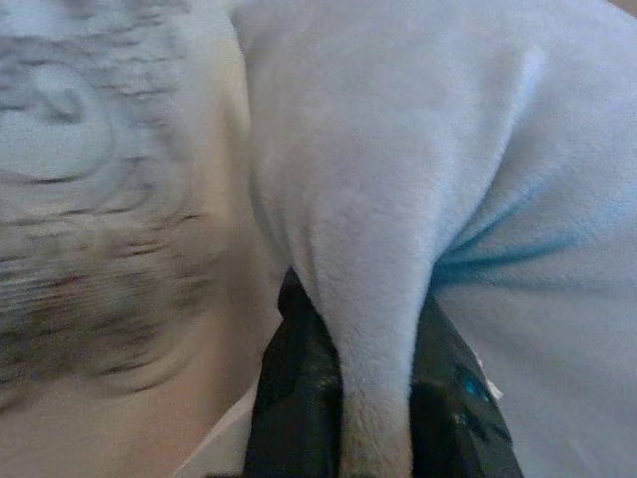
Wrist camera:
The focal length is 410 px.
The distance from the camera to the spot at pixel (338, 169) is 74 mm.
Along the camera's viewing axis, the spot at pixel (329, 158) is 76 mm out.
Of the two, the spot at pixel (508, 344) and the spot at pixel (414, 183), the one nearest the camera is the spot at pixel (414, 183).
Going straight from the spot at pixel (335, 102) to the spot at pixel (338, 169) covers 26 mm.
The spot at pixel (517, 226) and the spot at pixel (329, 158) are 44 mm apart.
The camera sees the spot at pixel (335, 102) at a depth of 92 mm.
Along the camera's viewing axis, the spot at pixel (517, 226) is 87 mm out.
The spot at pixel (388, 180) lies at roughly 70 mm from the camera.
